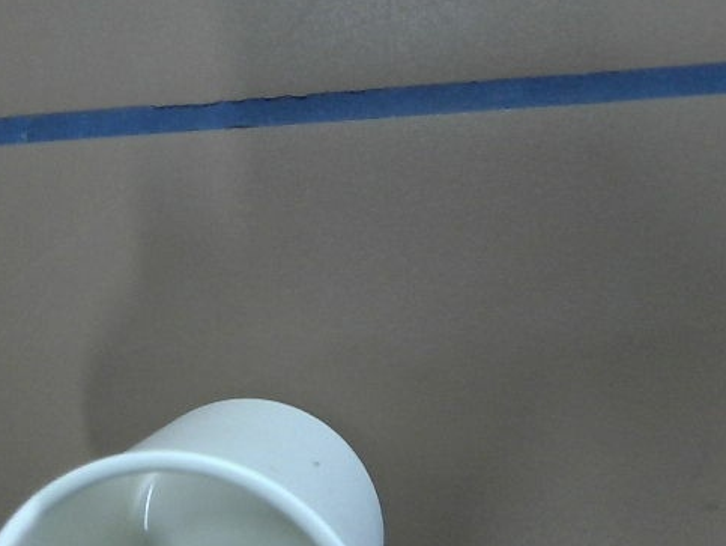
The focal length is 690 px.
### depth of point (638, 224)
About 0.23 meters

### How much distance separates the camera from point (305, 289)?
About 0.24 meters

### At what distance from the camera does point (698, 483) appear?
About 0.23 meters

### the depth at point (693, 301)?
About 0.23 meters

